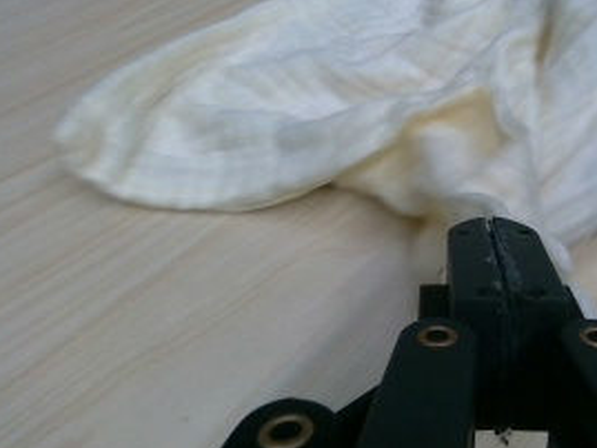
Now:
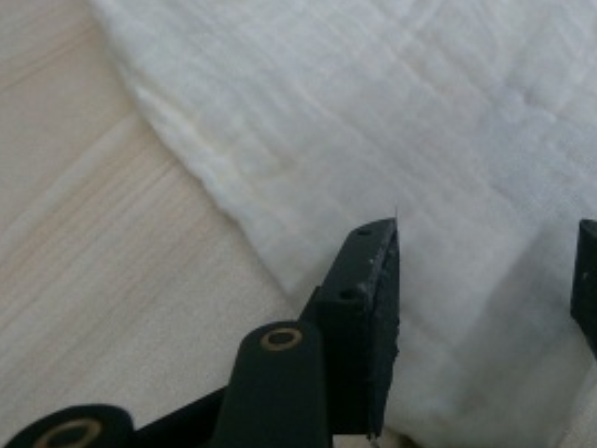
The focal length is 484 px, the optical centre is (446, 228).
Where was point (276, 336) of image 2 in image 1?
on the gripper
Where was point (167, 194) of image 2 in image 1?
hidden
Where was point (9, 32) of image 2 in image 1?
[199, 285]
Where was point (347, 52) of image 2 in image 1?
hidden
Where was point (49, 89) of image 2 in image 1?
[226, 337]
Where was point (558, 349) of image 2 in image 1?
out of view
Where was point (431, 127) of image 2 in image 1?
hidden
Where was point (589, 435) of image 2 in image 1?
out of view
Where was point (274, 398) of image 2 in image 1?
on the gripper
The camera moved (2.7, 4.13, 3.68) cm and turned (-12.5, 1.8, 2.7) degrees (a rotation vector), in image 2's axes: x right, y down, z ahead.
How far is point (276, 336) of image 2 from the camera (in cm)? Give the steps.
Same point in image 1: it moves with the camera, so can't triangulate
Depth ≈ 6.8 cm
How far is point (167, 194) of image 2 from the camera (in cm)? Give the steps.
Same point in image 1: hidden, so can't triangulate
Depth ≈ 11.8 cm
